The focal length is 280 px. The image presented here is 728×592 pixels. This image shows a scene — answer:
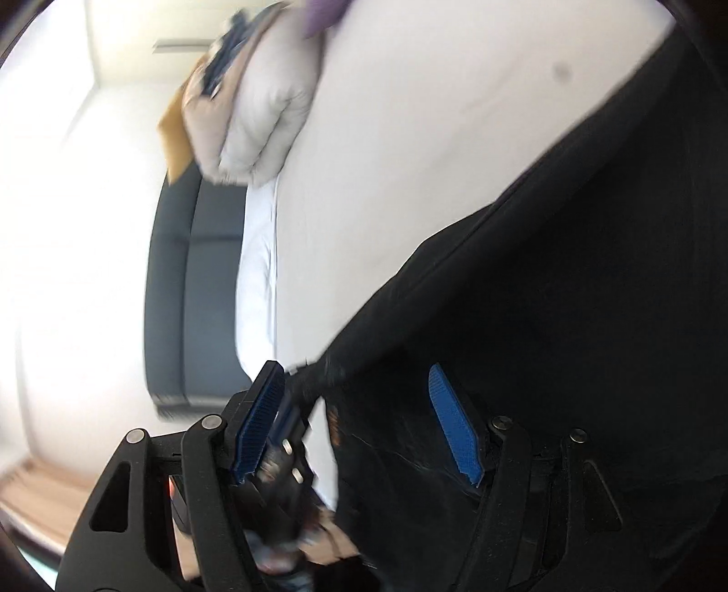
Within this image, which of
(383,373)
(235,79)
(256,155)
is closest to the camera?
(383,373)

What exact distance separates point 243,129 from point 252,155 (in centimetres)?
12.9

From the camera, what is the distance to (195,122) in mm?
639

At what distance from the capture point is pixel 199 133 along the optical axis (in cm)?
68.5

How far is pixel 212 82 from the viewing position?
0.607 metres

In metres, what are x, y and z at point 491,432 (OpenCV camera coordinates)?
(0.038, 0.038, 0.071)

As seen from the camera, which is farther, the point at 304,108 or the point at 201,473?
the point at 304,108

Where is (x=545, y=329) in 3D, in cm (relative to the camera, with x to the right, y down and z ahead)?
(9.1, 1.2, 11.9)

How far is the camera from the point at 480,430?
0.072 meters

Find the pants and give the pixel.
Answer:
[569,296]

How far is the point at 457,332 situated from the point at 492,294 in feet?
0.092

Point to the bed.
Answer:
[410,160]

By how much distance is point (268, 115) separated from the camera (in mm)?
658

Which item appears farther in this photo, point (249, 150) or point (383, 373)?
point (249, 150)

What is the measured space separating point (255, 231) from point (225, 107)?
583 millimetres

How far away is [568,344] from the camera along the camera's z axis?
0.109 meters

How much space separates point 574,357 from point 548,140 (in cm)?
11.2

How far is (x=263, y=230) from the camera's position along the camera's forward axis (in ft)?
3.663

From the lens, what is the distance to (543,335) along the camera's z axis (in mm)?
120
